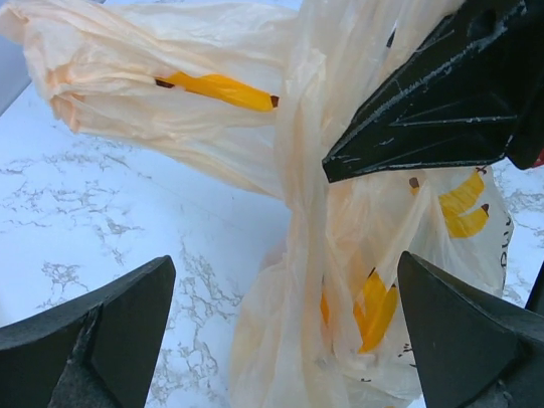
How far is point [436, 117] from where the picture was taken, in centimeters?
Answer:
14.7
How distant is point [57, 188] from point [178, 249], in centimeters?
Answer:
19.3
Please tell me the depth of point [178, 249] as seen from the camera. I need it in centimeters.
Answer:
45.4
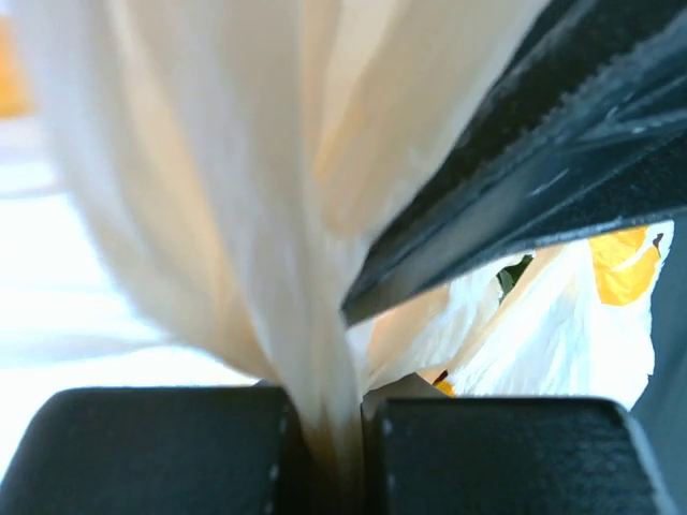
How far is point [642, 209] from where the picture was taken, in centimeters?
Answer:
6.1
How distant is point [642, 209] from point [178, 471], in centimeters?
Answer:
6.7
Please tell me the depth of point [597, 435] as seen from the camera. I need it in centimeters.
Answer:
3.3
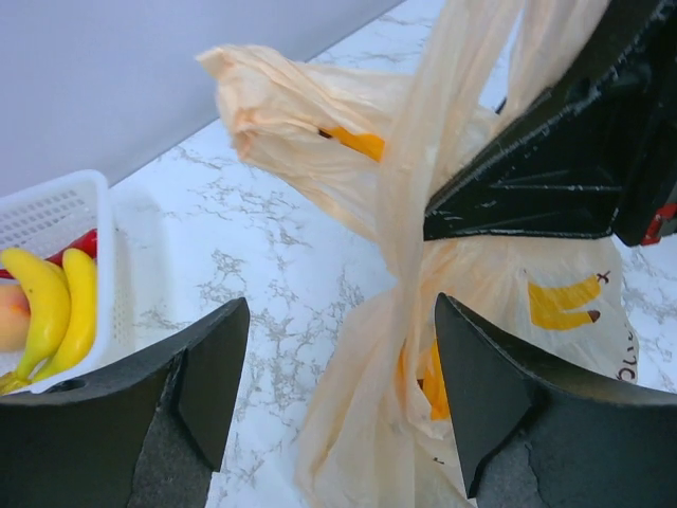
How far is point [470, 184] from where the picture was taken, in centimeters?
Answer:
16.2
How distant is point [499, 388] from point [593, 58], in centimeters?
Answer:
11.2
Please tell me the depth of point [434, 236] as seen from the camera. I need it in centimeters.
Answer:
18.0
